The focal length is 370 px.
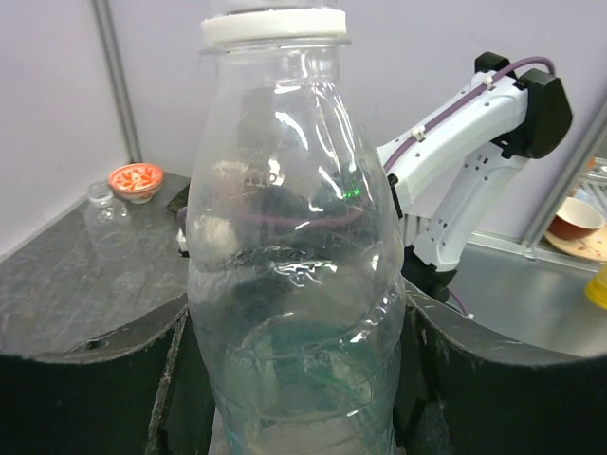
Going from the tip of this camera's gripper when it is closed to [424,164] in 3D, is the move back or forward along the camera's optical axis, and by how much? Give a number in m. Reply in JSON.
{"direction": "forward", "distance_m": 0.237}

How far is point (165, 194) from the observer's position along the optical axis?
2.909 feet

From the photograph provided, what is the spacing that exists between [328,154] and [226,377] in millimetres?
54

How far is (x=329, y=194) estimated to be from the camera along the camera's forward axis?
0.08m

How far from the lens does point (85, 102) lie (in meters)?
0.83

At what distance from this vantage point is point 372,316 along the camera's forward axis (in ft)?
0.27

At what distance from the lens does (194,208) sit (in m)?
0.09

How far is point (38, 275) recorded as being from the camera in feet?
2.18

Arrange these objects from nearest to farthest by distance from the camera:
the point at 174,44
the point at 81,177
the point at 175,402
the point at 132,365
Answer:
the point at 132,365
the point at 175,402
the point at 174,44
the point at 81,177

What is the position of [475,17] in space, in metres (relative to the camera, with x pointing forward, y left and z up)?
(0.634, -0.288, 0.365)

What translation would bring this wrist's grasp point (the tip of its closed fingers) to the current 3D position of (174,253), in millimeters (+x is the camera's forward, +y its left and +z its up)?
(590, 266, -31)

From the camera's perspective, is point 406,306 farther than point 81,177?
No

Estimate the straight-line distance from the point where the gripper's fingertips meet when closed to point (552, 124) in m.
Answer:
0.42

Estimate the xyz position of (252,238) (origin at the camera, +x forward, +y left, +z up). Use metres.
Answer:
(0.076, 0.012, -0.002)

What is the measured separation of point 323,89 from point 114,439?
0.08 m

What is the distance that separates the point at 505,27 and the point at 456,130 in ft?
1.28

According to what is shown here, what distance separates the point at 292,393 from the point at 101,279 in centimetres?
70.2

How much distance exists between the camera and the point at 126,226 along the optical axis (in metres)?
0.58

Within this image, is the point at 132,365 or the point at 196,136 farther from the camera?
the point at 196,136

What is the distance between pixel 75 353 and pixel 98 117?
3.167ft

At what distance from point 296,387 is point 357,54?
749mm

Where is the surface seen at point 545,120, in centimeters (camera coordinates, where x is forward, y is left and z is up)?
(41.1, -26.5, 12.1)

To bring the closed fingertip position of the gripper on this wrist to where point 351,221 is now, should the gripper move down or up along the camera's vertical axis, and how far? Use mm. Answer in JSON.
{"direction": "up", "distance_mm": 20}

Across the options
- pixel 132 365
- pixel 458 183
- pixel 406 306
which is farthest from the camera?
pixel 458 183

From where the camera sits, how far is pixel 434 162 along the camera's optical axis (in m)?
0.39

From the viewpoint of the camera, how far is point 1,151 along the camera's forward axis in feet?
2.21

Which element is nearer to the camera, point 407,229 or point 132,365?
point 132,365
